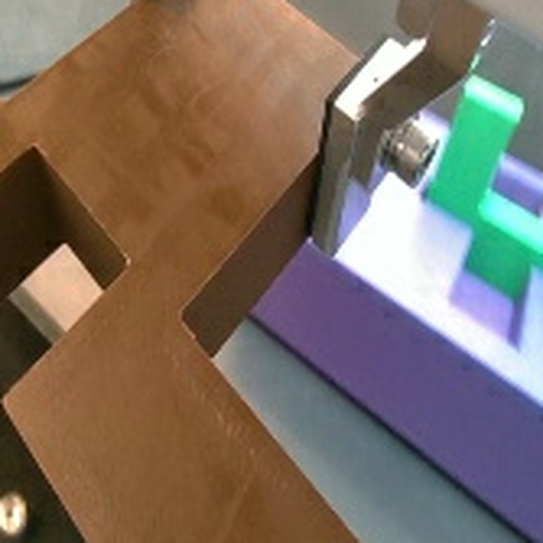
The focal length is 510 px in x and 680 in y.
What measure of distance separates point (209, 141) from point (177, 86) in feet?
0.054

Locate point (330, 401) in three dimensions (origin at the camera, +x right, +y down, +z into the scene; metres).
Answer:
(0.030, 0.050, 0.269)

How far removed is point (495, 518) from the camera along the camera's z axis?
253mm

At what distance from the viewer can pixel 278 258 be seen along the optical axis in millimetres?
131

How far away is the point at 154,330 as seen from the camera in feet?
0.322

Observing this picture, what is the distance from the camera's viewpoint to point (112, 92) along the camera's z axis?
12.3cm

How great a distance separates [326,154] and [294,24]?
39 mm

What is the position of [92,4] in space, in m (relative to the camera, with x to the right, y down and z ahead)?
(-0.167, -0.188, 0.452)

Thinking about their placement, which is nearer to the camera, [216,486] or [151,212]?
[216,486]

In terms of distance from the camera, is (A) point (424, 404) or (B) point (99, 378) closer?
(B) point (99, 378)

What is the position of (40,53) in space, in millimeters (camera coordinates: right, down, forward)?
(-193, -137, 399)

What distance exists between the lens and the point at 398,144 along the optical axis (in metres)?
0.115

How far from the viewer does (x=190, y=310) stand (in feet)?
0.338

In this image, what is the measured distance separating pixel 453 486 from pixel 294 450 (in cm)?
8.0

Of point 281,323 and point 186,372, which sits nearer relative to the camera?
point 186,372

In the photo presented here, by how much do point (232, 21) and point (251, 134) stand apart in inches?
1.29

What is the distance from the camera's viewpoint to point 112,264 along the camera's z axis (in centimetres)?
11.2

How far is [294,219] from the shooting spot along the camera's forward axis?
0.128m

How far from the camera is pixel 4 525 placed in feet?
0.545

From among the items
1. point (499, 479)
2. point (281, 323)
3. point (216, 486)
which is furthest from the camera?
point (281, 323)

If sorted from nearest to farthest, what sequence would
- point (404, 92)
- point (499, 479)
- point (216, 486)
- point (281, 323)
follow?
point (216, 486)
point (404, 92)
point (499, 479)
point (281, 323)

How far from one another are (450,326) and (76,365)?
0.190m

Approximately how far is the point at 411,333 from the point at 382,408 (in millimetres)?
37
